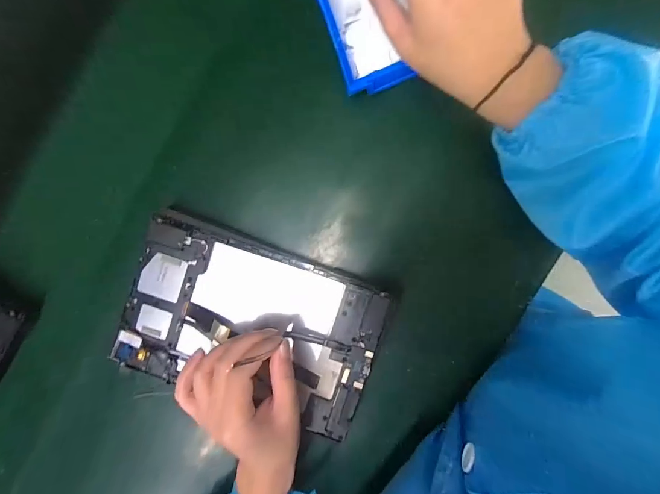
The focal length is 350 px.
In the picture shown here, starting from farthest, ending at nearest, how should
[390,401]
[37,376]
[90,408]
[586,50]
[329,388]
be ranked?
[90,408], [37,376], [390,401], [329,388], [586,50]

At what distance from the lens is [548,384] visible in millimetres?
242

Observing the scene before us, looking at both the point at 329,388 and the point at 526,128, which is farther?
the point at 329,388

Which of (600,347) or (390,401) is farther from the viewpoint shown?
(390,401)

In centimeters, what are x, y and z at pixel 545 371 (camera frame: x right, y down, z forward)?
(15.7, 9.1, 25.3)

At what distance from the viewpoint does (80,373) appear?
0.473m

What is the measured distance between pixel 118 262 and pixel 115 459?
32.8cm

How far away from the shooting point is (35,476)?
0.460 metres

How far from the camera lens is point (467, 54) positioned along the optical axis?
226 mm

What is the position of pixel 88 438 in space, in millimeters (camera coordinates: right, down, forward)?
(-356, 284, 512)

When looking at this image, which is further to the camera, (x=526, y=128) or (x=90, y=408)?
(x=90, y=408)

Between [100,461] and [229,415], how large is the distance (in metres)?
0.444

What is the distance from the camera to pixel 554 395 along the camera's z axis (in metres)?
0.232

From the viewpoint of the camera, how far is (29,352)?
399 millimetres

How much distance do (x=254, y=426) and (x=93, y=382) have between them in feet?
1.237

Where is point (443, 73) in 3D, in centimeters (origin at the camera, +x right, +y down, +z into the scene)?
(7.8, -12.0, 23.9)

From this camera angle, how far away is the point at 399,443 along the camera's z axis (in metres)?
0.346

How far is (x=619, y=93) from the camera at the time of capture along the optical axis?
0.215 m

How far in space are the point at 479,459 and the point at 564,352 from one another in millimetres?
98

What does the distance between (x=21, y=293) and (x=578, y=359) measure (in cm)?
50.9

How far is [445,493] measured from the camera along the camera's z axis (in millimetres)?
245

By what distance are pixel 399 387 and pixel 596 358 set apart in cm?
18.2

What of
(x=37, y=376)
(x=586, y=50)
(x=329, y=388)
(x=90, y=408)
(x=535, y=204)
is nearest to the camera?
(x=586, y=50)
